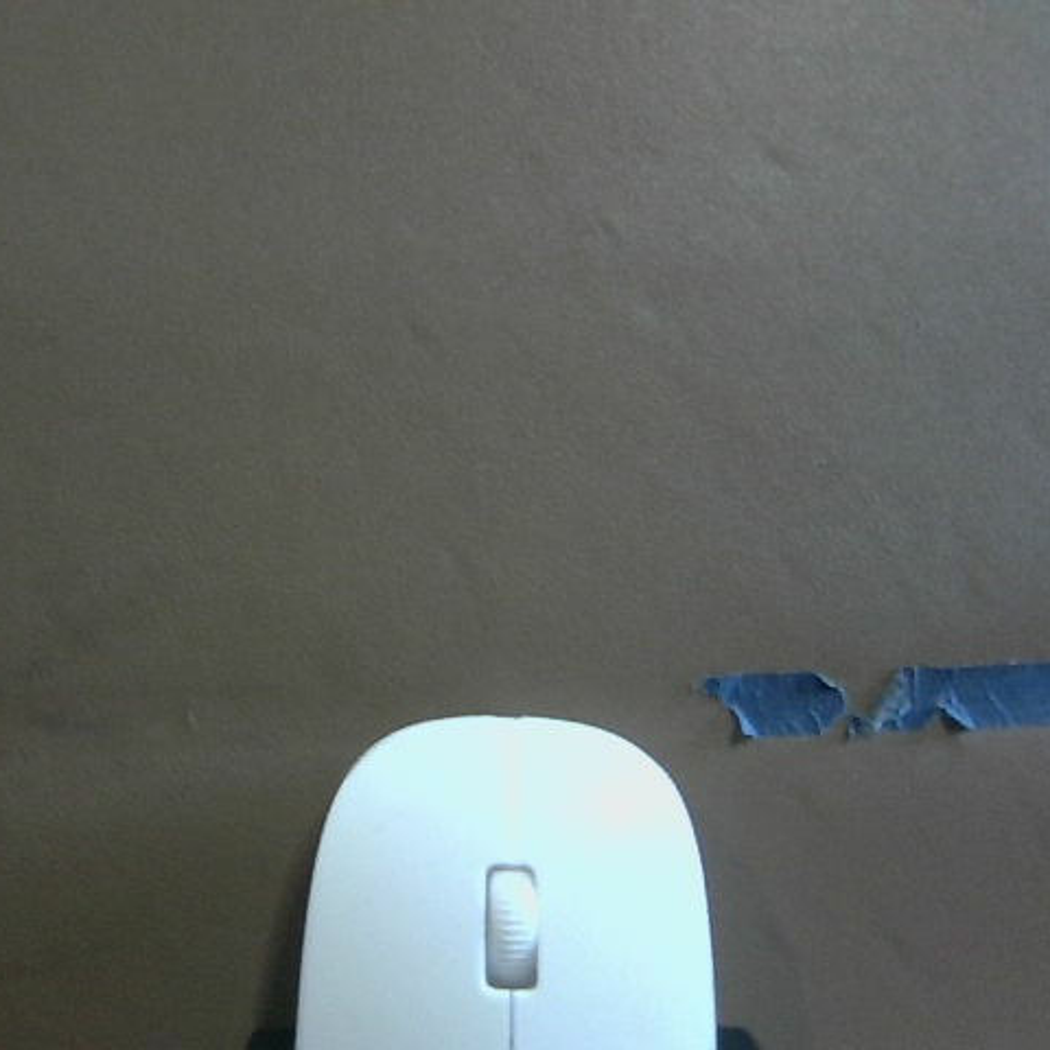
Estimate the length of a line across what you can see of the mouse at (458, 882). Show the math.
Physical size ≈ 5.3 cm
Opposite edges: (311, 882), (703, 882)
Size in the image = 703 − 311 = 392 px
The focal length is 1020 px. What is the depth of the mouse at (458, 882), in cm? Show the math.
Distance from the camera = focal length × physical size ÷ size in the image = 1020 × 5.3 ÷ 392 = 13.8 cm
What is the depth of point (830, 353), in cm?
16.6
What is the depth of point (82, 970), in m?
0.156
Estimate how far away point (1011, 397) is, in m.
0.165
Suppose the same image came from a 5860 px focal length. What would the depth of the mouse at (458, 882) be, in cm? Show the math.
Distance from the camera = focal length × physical size ÷ size in the image = 5860 × 5.3 ÷ 392 = 79.2 cm
